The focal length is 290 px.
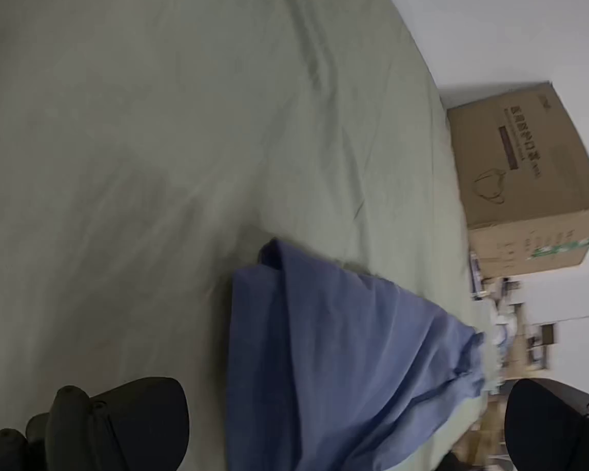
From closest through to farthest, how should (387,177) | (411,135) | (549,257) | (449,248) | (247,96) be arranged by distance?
(247,96)
(387,177)
(411,135)
(449,248)
(549,257)

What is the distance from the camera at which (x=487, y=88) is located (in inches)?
35.83

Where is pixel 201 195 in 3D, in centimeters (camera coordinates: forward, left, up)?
(13.0, 4.3, 1.8)

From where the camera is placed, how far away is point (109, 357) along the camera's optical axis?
3.37 inches

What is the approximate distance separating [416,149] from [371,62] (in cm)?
17.0

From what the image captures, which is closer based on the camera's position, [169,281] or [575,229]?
[169,281]

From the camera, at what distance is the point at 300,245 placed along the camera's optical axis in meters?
0.177

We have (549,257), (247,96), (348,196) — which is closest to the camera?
(247,96)

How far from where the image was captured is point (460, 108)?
1.018 meters

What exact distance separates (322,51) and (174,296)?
0.251m

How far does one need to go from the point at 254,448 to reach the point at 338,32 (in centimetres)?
38.7

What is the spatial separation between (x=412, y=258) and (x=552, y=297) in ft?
9.188

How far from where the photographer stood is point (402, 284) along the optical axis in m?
0.296

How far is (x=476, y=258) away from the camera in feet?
3.177

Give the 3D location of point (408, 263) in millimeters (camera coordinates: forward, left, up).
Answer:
(318, -131, -33)

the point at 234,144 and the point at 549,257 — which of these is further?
the point at 549,257

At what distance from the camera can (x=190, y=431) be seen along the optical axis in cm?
10.0

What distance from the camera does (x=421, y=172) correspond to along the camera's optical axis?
449 mm

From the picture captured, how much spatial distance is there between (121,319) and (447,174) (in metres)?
0.768

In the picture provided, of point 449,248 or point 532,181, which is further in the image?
point 532,181

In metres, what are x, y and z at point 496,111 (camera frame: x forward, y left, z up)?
(0.891, -0.774, 0.509)

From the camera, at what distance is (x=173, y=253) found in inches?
4.52

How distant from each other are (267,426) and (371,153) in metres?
0.258
